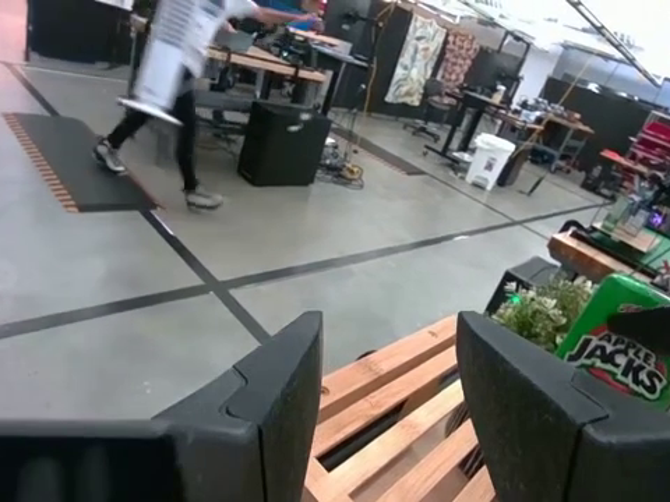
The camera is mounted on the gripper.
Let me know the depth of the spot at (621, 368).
0.29 m
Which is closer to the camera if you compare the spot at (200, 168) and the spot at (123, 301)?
the spot at (123, 301)
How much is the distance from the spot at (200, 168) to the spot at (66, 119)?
1.07 m
